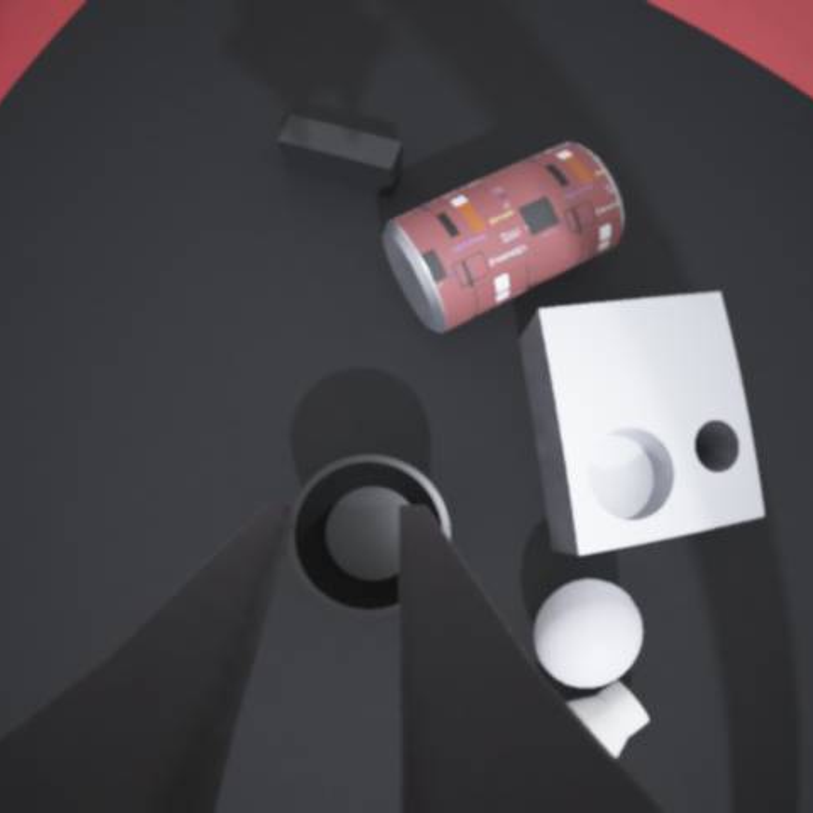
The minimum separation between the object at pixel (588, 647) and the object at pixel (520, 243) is 14.7 centimeters.
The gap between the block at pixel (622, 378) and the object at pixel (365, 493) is 5.9 centimeters.
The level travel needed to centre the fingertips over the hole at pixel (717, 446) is 17.4 centimeters.
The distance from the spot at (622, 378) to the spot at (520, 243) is 8.4 centimeters.
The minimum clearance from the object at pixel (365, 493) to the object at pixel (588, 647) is 6.0 centimeters.
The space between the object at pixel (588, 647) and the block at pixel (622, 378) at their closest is 1.6 centimeters.
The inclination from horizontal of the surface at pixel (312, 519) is 79 deg.
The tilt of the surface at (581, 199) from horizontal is 19 deg.
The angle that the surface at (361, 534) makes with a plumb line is 90 deg.
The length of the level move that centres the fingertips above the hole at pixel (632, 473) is 12.5 centimeters.
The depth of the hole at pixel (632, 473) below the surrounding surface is 2.9 centimeters.
